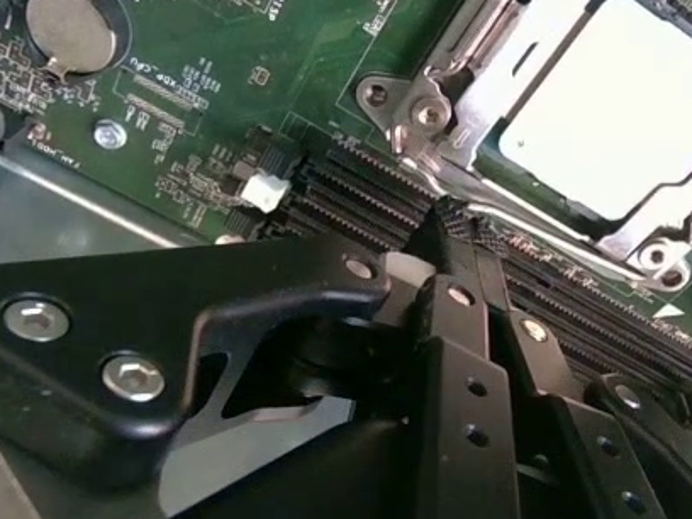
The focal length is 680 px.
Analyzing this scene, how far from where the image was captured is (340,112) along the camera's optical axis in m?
0.165

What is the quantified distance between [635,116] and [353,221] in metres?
0.074

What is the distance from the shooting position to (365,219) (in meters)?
0.178

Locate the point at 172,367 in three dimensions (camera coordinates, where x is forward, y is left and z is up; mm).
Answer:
(76, 19, -12)

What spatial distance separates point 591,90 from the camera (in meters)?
0.144

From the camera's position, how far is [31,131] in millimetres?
182

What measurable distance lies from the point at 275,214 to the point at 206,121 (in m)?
0.029

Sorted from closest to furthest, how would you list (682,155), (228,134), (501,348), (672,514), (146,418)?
1. (146,418)
2. (672,514)
3. (501,348)
4. (682,155)
5. (228,134)

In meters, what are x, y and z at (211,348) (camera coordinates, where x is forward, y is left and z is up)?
(0.089, 0.017, -0.012)

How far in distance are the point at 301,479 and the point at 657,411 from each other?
0.229 feet

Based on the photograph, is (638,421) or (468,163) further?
(468,163)

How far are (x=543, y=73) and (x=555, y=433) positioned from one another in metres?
0.084

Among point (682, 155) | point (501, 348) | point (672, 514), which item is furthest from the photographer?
point (682, 155)

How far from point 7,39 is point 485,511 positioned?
15.8 centimetres

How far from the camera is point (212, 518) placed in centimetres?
6.5

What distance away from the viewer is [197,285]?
0.296 feet

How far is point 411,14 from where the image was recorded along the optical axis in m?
0.149

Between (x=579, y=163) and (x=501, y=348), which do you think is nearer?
(x=501, y=348)

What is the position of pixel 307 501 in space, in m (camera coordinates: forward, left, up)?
(0.071, 0.004, -0.026)

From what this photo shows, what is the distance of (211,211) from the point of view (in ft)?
0.616

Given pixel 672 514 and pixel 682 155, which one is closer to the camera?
pixel 672 514

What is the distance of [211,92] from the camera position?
0.550ft
